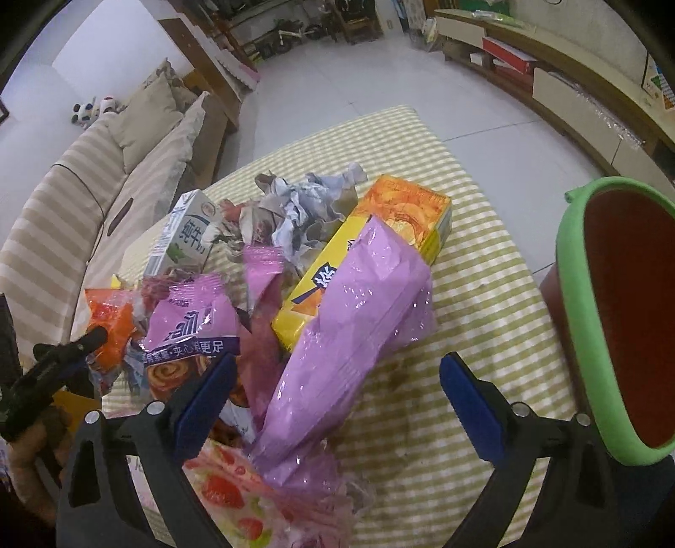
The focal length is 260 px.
How far is the milk carton near (186, 236) from where the picture was taken? -> 0.226 m.
Let me know whether the long purple wrapper near (350, 316) is farther from the camera than 0.05 m. True or false? -> True.
In terms of distance from the camera, by what margin does the surface at (301, 68) exceed the purple snack bag near (190, 329)? -> 1.691 m.
I want to know how far the yellow box near (406, 206) is from the camera. -> 0.156 m.
Need the closer of the surface at (275, 80) and the surface at (336, 136) to the camera. -> The surface at (336, 136).
